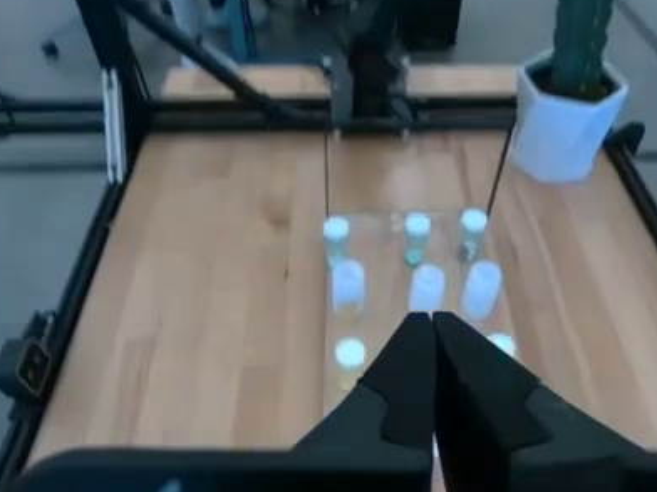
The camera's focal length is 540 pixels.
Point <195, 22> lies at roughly 2417 millimeters from the camera.
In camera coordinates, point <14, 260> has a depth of 1856 millimeters.
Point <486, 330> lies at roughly 557 millimeters from the camera.
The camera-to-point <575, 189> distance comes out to 759 millimeters.
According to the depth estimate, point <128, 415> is 561 millimeters from the camera.
